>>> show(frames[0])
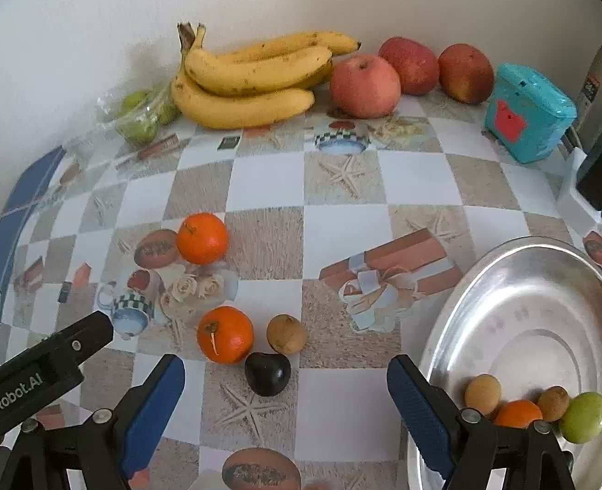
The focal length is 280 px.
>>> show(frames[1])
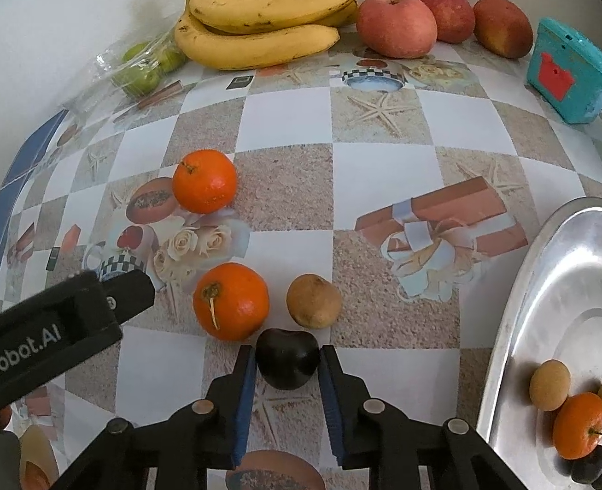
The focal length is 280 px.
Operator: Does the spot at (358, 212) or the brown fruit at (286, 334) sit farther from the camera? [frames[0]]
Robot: spot at (358, 212)
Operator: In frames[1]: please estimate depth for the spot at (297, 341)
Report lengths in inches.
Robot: 4.5
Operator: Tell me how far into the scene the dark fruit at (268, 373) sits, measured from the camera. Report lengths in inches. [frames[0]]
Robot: 6.0
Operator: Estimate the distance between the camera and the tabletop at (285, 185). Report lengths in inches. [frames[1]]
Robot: 6.7
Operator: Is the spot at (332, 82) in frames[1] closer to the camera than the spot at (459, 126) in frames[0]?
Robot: yes
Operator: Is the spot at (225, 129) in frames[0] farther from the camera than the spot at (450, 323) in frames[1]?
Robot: yes
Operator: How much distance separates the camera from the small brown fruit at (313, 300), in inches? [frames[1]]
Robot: 4.7
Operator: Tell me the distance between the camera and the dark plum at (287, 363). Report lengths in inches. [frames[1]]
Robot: 4.3
